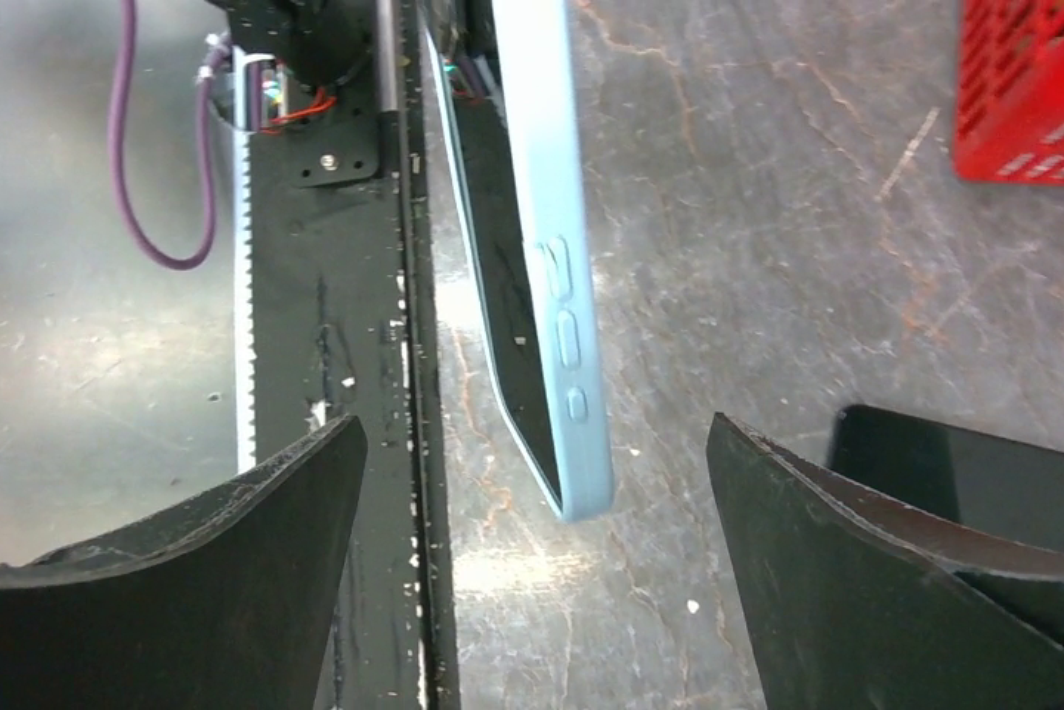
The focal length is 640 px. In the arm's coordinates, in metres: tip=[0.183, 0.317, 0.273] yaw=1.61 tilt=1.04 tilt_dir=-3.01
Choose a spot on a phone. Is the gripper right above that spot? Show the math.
Phone: at (1005, 487)
Going straight down, the gripper lands at: (535, 431)
Gap right in the image ≈ 0.228 m
Gap up in the image ≈ -0.028 m
Image right, in the arm's axes = (cos(yaw), sin(yaw)) = (cos(1.61), sin(1.61)) = (-0.039, 0.999)
Image up, in the arm's axes = (-sin(yaw), cos(yaw)) = (-0.999, -0.039)
Move = gap right × image right + gap up × image up = 0.228 × (-0.039, 0.999) + (-0.028) × (-0.999, -0.039) = (0.019, 0.229) m
Target = tip + move = (0.183, 0.317) + (0.019, 0.229) = (0.202, 0.546) m
Length of the move = √(0.019² + 0.229²) = 0.230 m
Lined up (within 0.02 m)? 0.230 ≥ 0.02, so no
